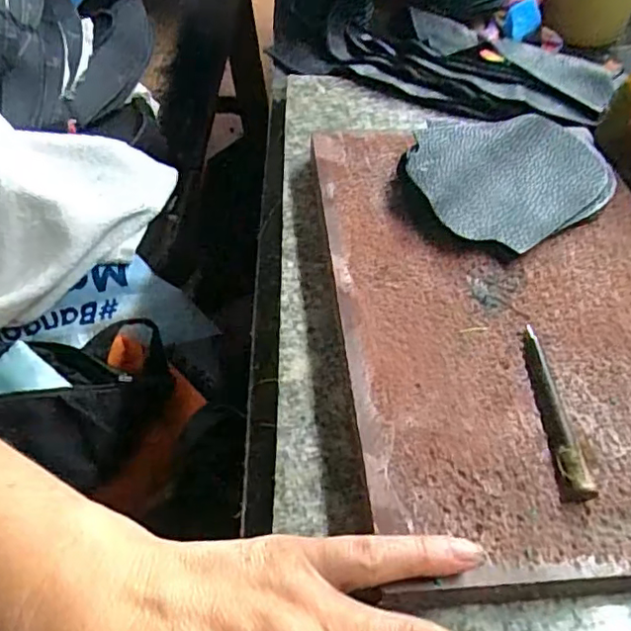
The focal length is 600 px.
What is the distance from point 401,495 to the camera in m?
0.23

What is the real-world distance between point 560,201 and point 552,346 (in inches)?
3.88

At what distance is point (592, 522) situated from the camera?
0.746 feet

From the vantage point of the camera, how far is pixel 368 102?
0.46 m

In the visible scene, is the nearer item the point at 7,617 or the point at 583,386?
the point at 7,617

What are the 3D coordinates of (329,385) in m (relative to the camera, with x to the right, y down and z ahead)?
(0.007, 0.033, 0.286)

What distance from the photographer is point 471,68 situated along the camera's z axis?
465mm

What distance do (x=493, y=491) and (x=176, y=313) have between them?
422mm

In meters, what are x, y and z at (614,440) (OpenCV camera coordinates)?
(0.123, 0.051, 0.251)

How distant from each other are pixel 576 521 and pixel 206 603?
138mm

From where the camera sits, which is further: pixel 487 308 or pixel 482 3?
pixel 482 3

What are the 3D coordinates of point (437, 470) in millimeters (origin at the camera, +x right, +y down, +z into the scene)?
(48, 61, 237)

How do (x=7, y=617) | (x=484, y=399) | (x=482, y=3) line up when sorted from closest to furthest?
(x=7, y=617)
(x=484, y=399)
(x=482, y=3)

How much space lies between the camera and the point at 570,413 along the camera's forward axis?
0.847ft

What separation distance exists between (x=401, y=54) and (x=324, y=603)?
1.374 feet

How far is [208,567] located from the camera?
0.674 feet

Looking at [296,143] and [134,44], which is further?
[134,44]

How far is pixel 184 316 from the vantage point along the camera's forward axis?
1.961ft

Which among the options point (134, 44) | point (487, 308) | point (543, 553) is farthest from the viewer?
point (134, 44)

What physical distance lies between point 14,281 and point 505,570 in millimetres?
516

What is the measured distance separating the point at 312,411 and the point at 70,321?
0.40 metres

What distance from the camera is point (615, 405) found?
26.3 cm

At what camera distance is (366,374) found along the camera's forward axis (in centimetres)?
26.5
